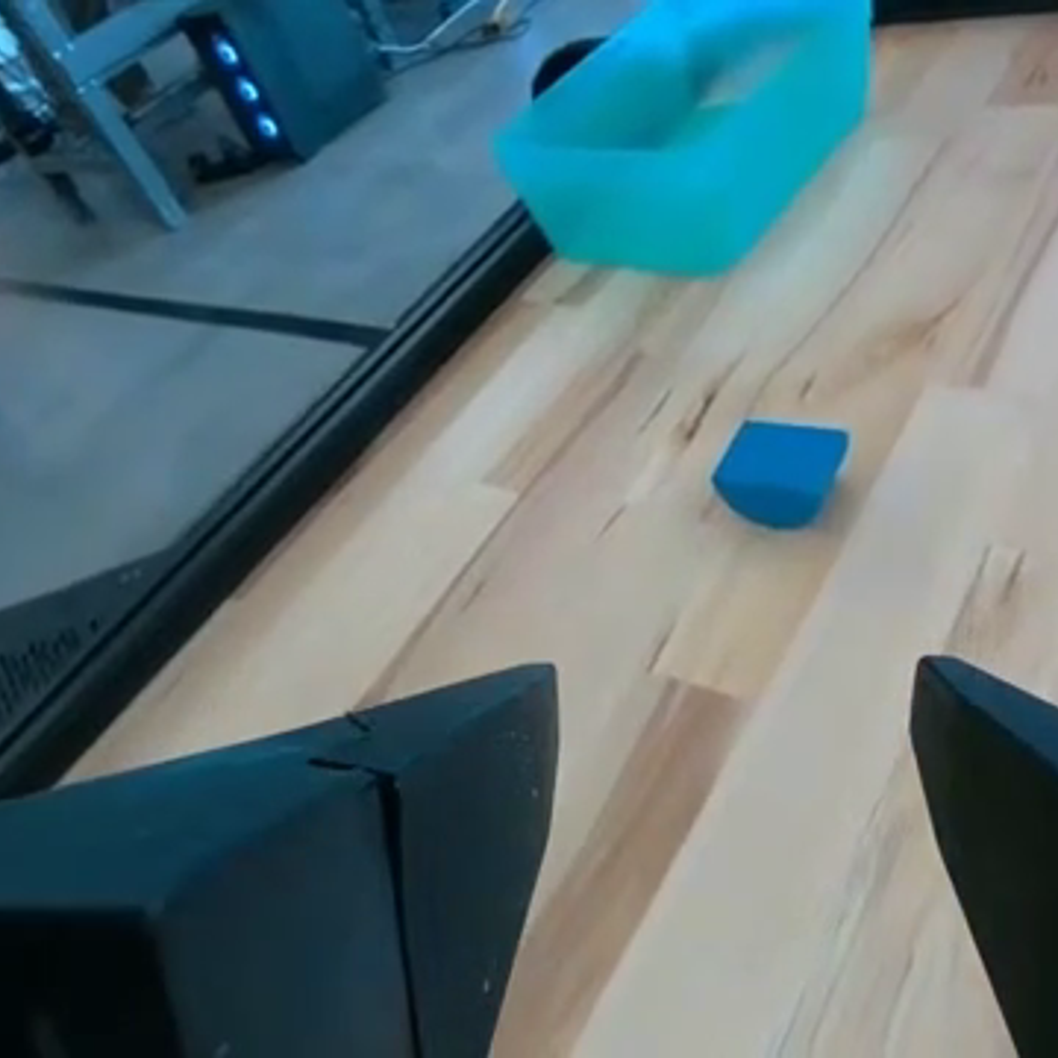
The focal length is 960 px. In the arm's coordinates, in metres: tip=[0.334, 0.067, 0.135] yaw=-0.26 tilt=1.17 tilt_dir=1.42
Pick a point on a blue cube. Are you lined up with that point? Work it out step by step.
Blue cube: pixel (774, 474)
Spot straight below the gripper: below the picture
Error right in the picture ≈ 0.003 m
Error up in the picture ≈ 0.179 m
Picture right, in the arm's axes = (cos(yaw), sin(yaw)) = (cos(-0.26), sin(-0.26)) = (0.966, -0.257)
Picture up, in the arm's axes = (-sin(yaw), cos(yaw)) = (0.257, 0.966)
Move = error right × picture right + error up × picture up = 0.003 × (0.966, -0.257) + 0.179 × (0.257, 0.966) = (0.049, 0.172) m
Goal = tip + move = (0.334, 0.067) + (0.049, 0.172) = (0.383, 0.239) m
Length of the move = √(0.049² + 0.172²) = 0.179 m
Lined up (within 0.02 m)? 0.179 ≥ 0.02, so no
